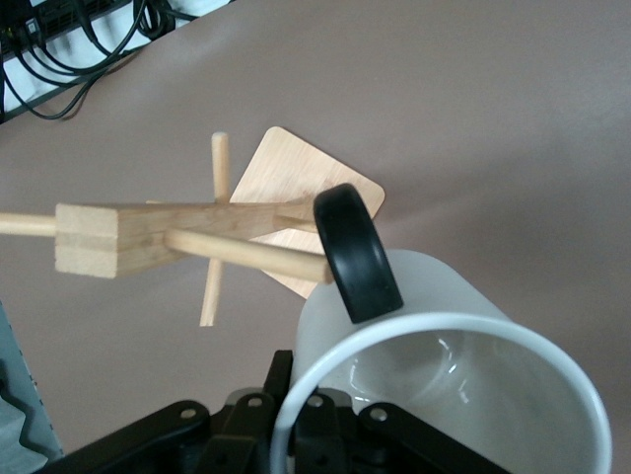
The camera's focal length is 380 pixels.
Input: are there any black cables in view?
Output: yes, in the top left corner
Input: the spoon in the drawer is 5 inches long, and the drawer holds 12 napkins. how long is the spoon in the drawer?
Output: the spoon in the drawer is 5 inches long.
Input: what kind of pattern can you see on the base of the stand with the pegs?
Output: it has a light wood grain.
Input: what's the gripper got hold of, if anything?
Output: it's gripping the rim of a white mug with a black handle.
Input: What's the camera's distance to the black handle seen at (356,253)?
Output: The depth is 108mm.
